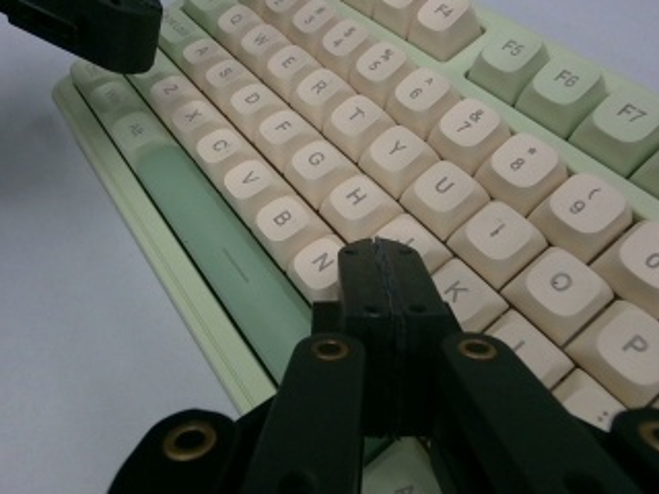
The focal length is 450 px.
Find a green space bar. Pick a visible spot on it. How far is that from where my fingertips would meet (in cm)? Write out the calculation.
Where the fingertips would meet: at (370, 272), depth ≈ 11.2 cm
Green space bar: at (266, 307), depth ≈ 11.5 cm
Ahead = object depth − fingertip depth = 11.5 − 11.2 = 0.3 cm
Right of the fingertips ≈ -2.6 cm
Down from the fingertips ≈ 0.9 cm
Distance = √(ahead² + right² + down²) = √(0.3² + (-2.6)² + 0.9²) = 2.8 cm
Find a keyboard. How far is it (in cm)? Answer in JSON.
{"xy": [328, 124], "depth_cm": 14.2}
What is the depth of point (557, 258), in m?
0.104
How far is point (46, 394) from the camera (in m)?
0.143
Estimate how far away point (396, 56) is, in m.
0.142
